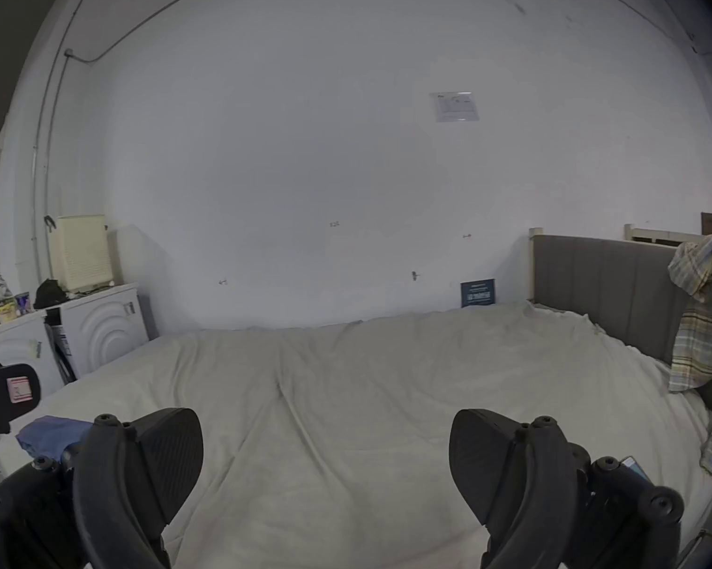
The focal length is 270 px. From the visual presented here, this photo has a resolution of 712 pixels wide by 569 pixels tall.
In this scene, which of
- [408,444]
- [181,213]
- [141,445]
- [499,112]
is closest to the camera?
[141,445]

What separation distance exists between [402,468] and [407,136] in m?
1.249

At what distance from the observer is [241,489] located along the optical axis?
1.112 ft

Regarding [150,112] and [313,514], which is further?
[150,112]

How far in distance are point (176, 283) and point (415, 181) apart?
142.5 centimetres

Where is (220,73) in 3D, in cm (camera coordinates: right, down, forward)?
(-74.5, -124.3, 108.5)

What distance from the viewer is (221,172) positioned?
3.941 ft

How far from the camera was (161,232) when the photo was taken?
1286mm

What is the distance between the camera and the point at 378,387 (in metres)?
0.644

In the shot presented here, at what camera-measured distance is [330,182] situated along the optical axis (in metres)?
1.180

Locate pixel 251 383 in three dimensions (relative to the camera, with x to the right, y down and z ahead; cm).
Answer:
(-30.0, 29.4, 70.6)

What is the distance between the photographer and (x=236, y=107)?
1.130 m

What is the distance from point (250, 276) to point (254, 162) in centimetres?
58.4

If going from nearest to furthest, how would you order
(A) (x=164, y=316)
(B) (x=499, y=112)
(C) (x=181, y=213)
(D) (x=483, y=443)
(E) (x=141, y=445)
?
(E) (x=141, y=445)
(D) (x=483, y=443)
(B) (x=499, y=112)
(C) (x=181, y=213)
(A) (x=164, y=316)

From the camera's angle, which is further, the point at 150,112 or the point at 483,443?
the point at 150,112

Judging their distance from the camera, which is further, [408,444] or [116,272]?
[116,272]

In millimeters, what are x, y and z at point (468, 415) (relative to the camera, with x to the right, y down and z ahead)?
(47, 52, 93)

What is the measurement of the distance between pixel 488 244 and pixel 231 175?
4.330 ft

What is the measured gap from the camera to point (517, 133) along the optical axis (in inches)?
41.37

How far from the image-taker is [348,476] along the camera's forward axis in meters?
0.377

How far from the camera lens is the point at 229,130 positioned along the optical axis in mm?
1156

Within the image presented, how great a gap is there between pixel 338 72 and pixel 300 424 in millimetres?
1478

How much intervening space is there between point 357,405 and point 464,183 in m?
1.059
